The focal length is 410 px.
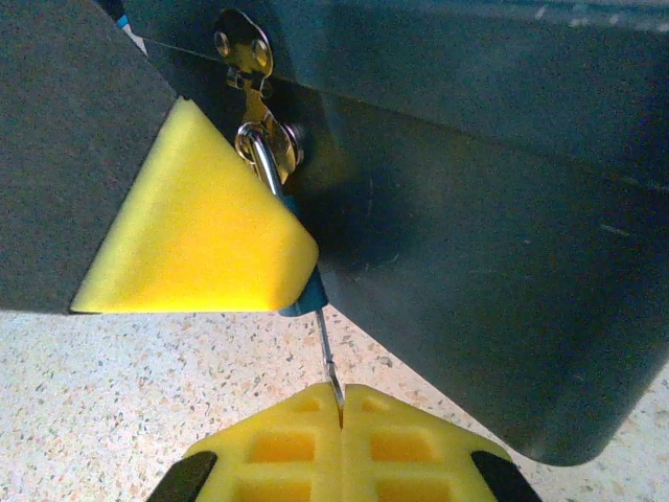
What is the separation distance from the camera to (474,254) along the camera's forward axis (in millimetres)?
64

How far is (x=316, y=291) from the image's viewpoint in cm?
8.5

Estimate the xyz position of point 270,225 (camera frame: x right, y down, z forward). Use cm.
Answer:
(-1.2, -0.5, 7.3)

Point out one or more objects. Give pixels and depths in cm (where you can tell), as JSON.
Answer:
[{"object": "small silvery padlock", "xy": [268, 162], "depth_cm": 8.5}, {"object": "thin metal key", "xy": [327, 355]}, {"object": "blue painted tin", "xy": [469, 210], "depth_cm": 6.0}]

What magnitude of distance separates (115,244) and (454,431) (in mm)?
62

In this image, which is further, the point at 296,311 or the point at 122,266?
the point at 296,311

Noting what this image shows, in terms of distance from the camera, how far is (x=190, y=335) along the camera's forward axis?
212 mm

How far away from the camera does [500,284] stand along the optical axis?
0.205 ft

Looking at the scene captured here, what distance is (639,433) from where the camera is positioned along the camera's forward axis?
12.1 centimetres

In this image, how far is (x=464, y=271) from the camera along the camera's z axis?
67 mm

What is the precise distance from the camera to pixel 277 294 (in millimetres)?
79

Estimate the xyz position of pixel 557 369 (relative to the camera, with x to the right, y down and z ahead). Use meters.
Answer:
(0.033, 0.017, 0.061)

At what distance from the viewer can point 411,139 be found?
62 millimetres

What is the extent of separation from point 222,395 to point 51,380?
0.416 feet

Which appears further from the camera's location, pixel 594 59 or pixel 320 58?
pixel 320 58

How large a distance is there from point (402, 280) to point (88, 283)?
0.055 meters

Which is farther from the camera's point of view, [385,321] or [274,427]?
[385,321]

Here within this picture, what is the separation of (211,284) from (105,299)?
0.016 meters
